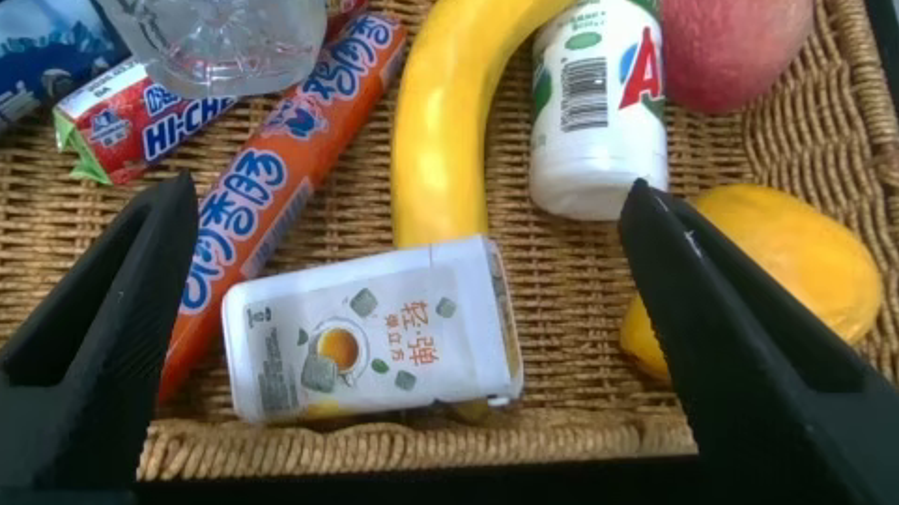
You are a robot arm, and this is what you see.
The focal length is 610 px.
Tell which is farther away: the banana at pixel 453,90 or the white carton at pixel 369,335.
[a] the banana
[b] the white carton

[a] the banana

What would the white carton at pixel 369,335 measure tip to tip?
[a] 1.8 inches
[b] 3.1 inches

[b] 3.1 inches

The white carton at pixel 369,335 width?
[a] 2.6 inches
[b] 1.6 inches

[b] 1.6 inches

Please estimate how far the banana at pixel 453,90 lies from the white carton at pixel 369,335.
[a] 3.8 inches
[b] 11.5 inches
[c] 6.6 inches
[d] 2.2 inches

[a] 3.8 inches

